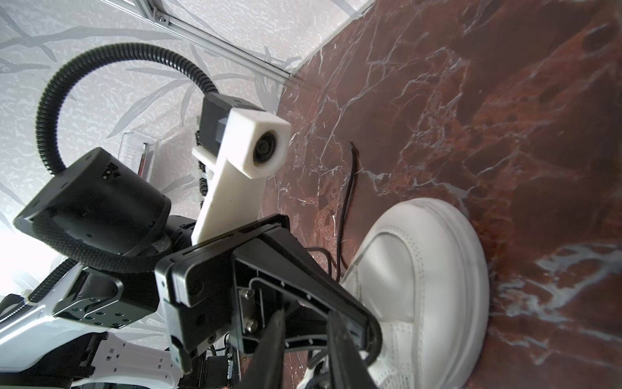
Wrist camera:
<question>How big is the sideways gap from the hand to the shoe near (x=420, y=286), and which way, in inches? Reply in plain English.</question>
<answer>The lateral offset of the shoe near (x=420, y=286) from the gripper fingertips is 2.5 inches right.</answer>
<question>How much further along its pointing direction must the tool tip go to reach the level of the shoe near (x=420, y=286), in inches? Reply in plain English.</question>
<answer>In the gripper's forward direction, the gap from the tips to the shoe near (x=420, y=286) measures 0.8 inches.</answer>
